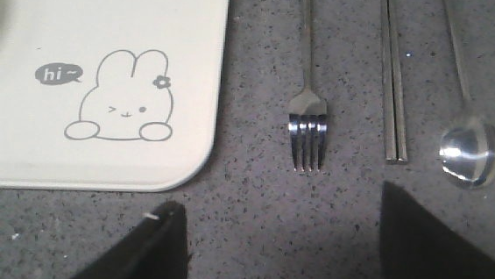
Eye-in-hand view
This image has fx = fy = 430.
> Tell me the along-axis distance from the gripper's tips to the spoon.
Approx. 15.1cm
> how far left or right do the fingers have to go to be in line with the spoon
11.7cm right
